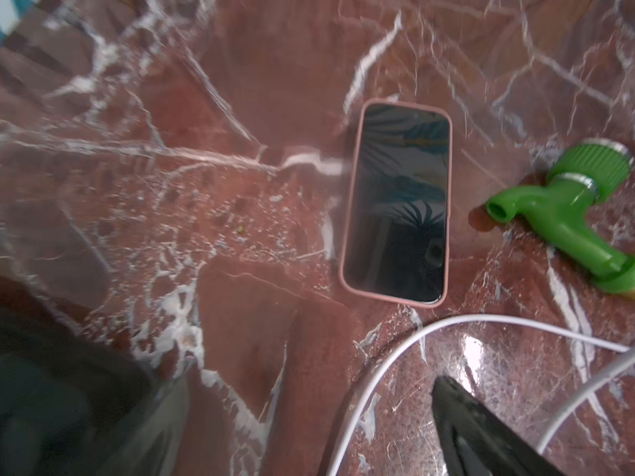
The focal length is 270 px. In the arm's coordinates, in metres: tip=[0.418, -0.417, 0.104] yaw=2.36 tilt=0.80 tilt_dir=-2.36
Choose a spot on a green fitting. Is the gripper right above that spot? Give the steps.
Green fitting: at (592, 169)
Spot straight below the gripper: (306, 363)
Error right in the picture ≈ 0.194 m
Error up in the picture ≈ 0.115 m
Picture right, in the arm's axes = (cos(yaw), sin(yaw)) = (cos(2.36), sin(2.36)) = (-0.710, 0.704)
Picture up, in the arm's axes = (-sin(yaw), cos(yaw)) = (-0.704, -0.710)
Move = error right · picture right + error up · picture up = 0.194 · (-0.710, 0.704) + 0.115 · (-0.704, -0.710) = (-0.219, 0.055) m
New position = tip + move = (0.418, -0.417) + (-0.219, 0.055) = (0.199, -0.362) m
Distance to move = √((-0.219)² + 0.055²) = 0.226 m
Lined up (within 0.02 m)? 0.226 ≥ 0.02, so no
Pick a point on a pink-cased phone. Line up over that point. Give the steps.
Pink-cased phone: at (372, 101)
Spot straight below the gripper: (306, 363)
Error right in the picture ≈ 0.057 m
Error up in the picture ≈ 0.189 m
Picture right, in the arm's axes = (cos(yaw), sin(yaw)) = (cos(2.36), sin(2.36)) = (-0.710, 0.704)
Picture up, in the arm's axes = (-sin(yaw), cos(yaw)) = (-0.704, -0.710)
Move = error right · picture right + error up · picture up = 0.057 · (-0.710, 0.704) + 0.189 · (-0.704, -0.710) = (-0.174, -0.094) m
New position = tip + move = (0.418, -0.417) + (-0.174, -0.094) = (0.244, -0.511) m
Distance to move = √((-0.174)² + (-0.094)²) = 0.198 m
Lined up already (within 0.02 m)? 0.198 ≥ 0.02, so no
